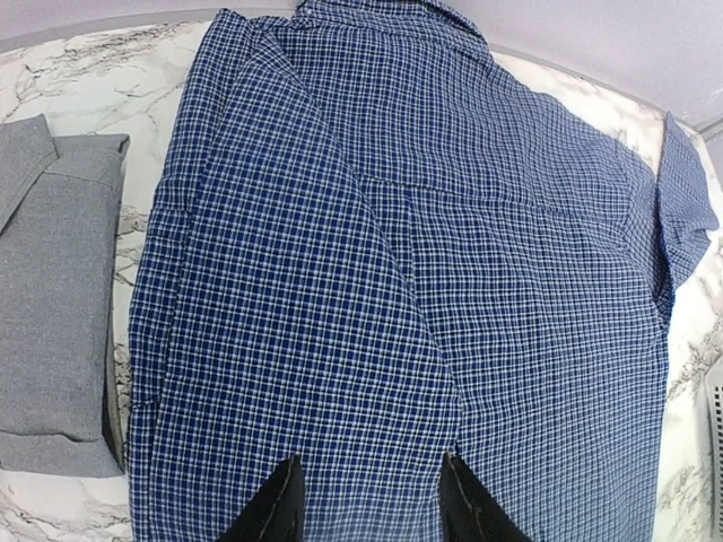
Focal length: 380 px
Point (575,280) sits 11 inches from the camera.
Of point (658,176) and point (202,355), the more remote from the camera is point (658,176).
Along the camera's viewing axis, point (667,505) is 11 inches out.
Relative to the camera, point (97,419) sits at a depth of 6 inches.
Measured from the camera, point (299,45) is 10 inches away.
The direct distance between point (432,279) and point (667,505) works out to 15 inches.
